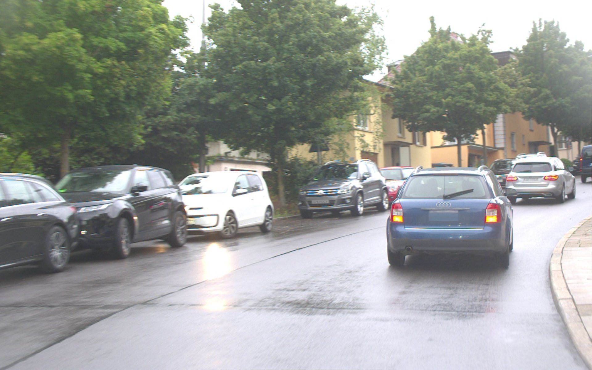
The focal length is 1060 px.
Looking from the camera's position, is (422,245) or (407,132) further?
(407,132)

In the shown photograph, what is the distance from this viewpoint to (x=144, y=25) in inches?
862

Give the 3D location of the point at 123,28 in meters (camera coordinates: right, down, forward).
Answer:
(-3.52, -3.13, 21.86)

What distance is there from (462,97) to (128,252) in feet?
119

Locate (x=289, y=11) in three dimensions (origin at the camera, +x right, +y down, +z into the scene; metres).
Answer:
(-0.13, -5.48, 34.28)

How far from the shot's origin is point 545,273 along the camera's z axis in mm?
14549

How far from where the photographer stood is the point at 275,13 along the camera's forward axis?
32.7 meters

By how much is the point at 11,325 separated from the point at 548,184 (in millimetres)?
24586

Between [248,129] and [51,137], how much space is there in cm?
981

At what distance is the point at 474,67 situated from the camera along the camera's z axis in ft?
171

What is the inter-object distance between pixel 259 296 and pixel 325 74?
66.7ft

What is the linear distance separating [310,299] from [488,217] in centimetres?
328

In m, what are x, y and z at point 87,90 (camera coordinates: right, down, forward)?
(-4.15, -1.81, 21.28)

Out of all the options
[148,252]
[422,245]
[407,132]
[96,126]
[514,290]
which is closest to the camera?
[514,290]

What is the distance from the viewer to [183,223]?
65.9 feet

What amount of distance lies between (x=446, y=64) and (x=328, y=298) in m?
42.6

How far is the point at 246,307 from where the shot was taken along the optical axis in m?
11.0

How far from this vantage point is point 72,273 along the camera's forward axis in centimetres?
1551

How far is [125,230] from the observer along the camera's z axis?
17.5 meters

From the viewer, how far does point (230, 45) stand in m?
31.4

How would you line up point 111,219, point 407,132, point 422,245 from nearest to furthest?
1. point 422,245
2. point 111,219
3. point 407,132

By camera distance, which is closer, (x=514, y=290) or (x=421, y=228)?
(x=514, y=290)

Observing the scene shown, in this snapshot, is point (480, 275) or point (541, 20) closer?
point (480, 275)
